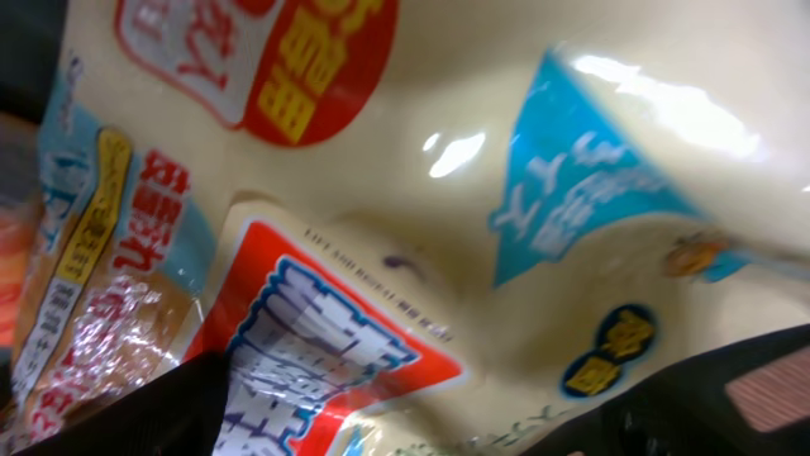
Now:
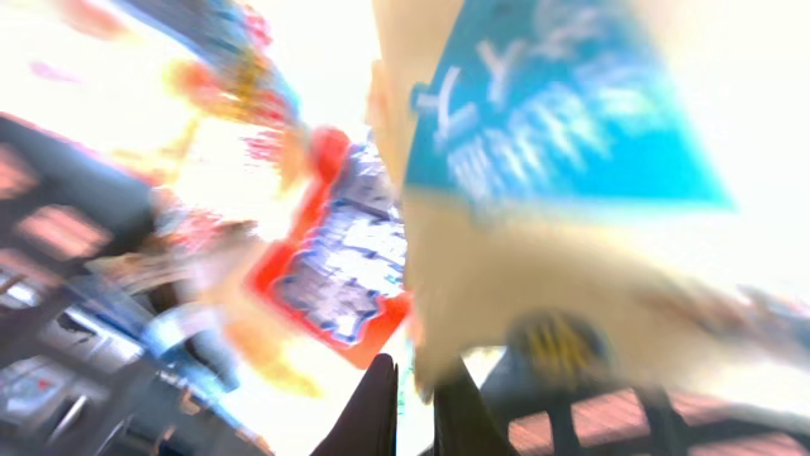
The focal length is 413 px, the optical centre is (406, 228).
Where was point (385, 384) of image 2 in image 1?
on the gripper
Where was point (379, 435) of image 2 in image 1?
on the gripper
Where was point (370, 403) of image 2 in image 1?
on the gripper
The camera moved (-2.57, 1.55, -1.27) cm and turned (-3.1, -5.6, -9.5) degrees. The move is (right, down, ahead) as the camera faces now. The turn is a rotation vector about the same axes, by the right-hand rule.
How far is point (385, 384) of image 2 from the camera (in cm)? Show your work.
In image 1: it moves with the camera, so can't triangulate
Depth by eye ~ 7.7 cm
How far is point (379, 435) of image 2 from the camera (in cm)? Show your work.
In image 1: it moves with the camera, so can't triangulate
Depth by eye ~ 6.2 cm
